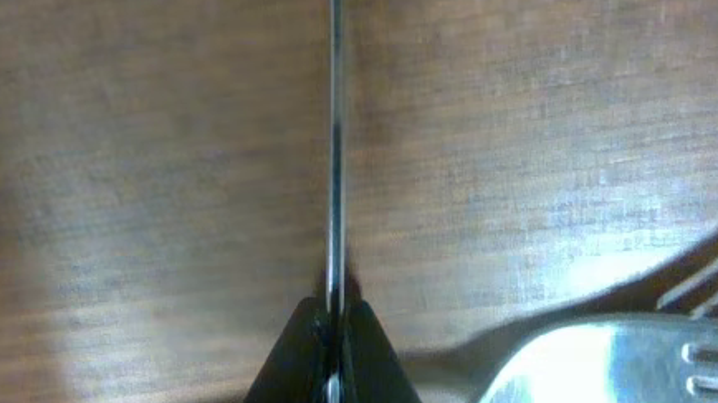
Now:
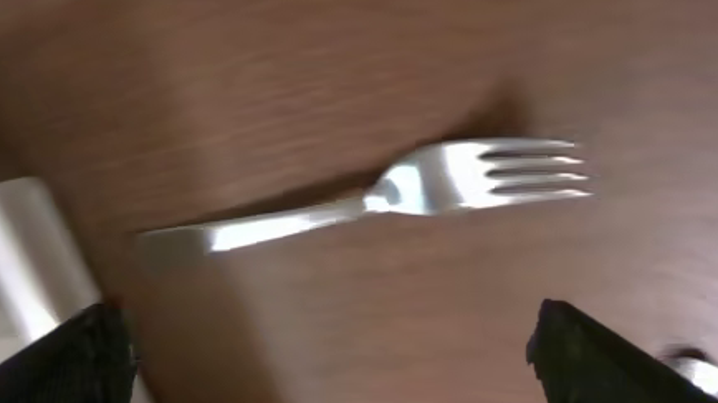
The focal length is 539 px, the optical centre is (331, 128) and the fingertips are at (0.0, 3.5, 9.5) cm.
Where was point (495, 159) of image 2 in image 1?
[716, 365]
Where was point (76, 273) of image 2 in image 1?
out of view
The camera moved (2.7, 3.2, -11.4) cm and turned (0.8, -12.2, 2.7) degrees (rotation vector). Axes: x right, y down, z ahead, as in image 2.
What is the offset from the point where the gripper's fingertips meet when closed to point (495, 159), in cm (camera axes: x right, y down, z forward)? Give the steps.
In image 1: (716, 365)
Lens distortion: small
With the camera's turn undone = (716, 365) rotated by (-0.8, 12.2, -2.7) degrees = (943, 400)
Disparity in x = 943 - 495 = 448 px
Pixels from centre = 943 - 331 = 612 px
Depth = (focal length × move right - pixels from centre × move ahead) / disparity = (539 × 2.7 - 612 × (-11.4)) / 448 = (1455.3 - (-6976.8)) / 448 = 8432.1 / 448 = 18.8 cm
Right of the camera = (x - centre x) × depth / focal length = (495 - 331) × 18.8 / 539 = 5.7 cm
Down from the camera = (y - centre y) × depth / focal length = (159 - 128) × 18.8 / 539 = 1.1 cm
Offset = (right, down, depth) - fingertips = (5.7, 1.1, 18.8) - (0.0, 3.5, 9.5) = (5.7, -2.4, 9.3) cm
Between the fingers? no
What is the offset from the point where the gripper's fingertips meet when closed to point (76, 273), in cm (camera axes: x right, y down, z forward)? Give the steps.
In image 1: out of view, so can't triangulate
Depth ≈ 24.9 cm
Right of the camera = (x - centre x) × depth / focal length = (76 - 331) × 24.9 / 539 = -11.8 cm
Down from the camera = (y - centre y) × depth / focal length = (273 - 128) × 24.9 / 539 = 6.7 cm
Offset = (right, down, depth) - fingertips = (-11.8, 6.7, 24.9) - (0.0, 3.5, 9.5) = (-11.8, 3.2, 15.4) cm
Between the fingers? no
